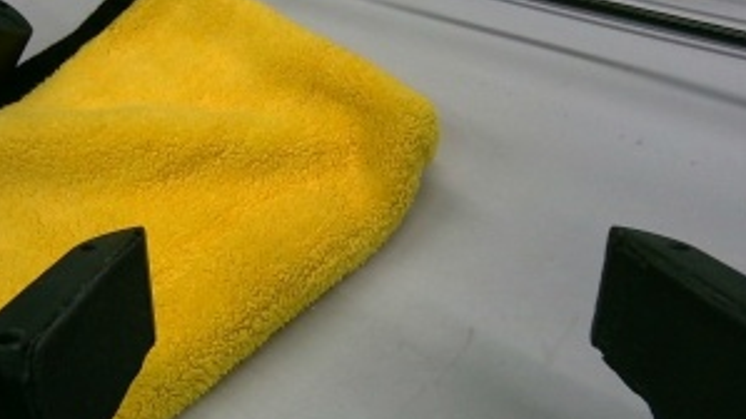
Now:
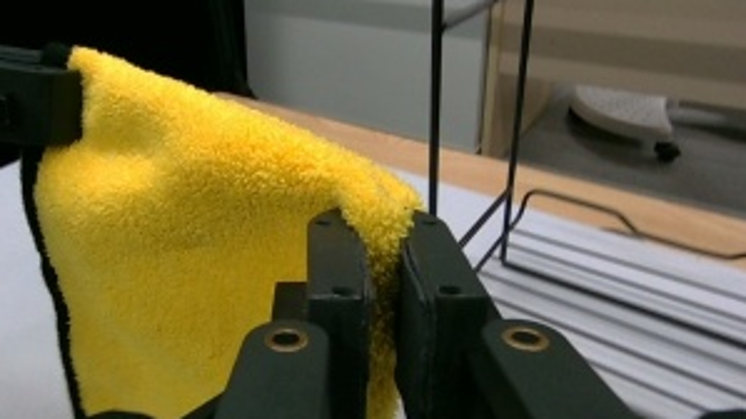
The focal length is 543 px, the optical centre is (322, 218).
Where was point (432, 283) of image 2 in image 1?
on the gripper
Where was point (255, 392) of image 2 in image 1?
on the gripper
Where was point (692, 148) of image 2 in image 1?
out of view
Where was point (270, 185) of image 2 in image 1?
moved
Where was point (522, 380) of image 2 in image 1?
on the gripper
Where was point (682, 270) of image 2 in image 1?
out of view
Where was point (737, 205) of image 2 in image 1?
out of view
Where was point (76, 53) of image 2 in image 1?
moved
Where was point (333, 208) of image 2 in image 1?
moved
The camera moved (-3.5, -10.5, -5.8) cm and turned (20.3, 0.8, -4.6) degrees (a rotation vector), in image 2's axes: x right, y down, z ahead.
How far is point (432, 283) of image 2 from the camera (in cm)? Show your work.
Match in image 1: it moves with the camera, so can't triangulate
Depth by eye ~ 7.9 cm
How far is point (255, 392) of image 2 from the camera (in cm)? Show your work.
Match in image 1: it moves with the camera, so can't triangulate
Depth by eye ~ 5.9 cm
